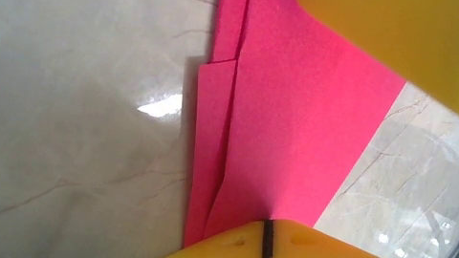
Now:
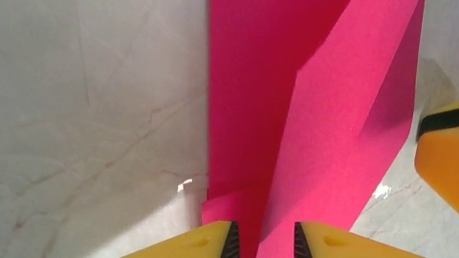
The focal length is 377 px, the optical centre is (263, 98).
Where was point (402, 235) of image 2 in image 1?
[400, 162]
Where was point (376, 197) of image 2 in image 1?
[391, 108]
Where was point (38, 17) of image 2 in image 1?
out of view
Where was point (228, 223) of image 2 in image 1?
on the gripper
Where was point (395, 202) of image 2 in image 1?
[404, 119]
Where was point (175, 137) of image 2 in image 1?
out of view
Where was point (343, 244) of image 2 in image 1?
on the gripper
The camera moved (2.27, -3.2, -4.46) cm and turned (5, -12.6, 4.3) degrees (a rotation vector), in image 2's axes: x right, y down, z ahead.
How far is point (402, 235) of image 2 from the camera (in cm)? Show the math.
Match in image 1: (400, 162)
Lens distortion: small
Without the rotation = (400, 162) rotated by (-5, 12.6, -4.3) degrees = (514, 191)
Parallax in x = 514 − 402 = 112 px
Pixels from centre = 514 − 263 = 251 px
Depth = (focal length × move right − pixels from centre × move ahead) ÷ parallax = (377 × 2.27 − 251 × (-4.46)) ÷ 112 = (855.79 − (-1119.46)) ÷ 112 = 1975.25 ÷ 112 = 17.6 cm
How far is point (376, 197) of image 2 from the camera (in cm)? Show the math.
Match in image 1: (391, 108)
Lens distortion: small
Without the rotation = (391, 108) rotated by (-5, 12.6, -4.3) degrees = (495, 130)
Parallax in x = 495 − 376 = 119 px
Pixels from centre = 495 − 263 = 232 px
Depth = (focal length × move right − pixels from centre × move ahead) ÷ parallax = (377 × 2.27 − 232 × (-4.46)) ÷ 119 = (855.79 − (-1034.72)) ÷ 119 = 1890.51 ÷ 119 = 15.9 cm
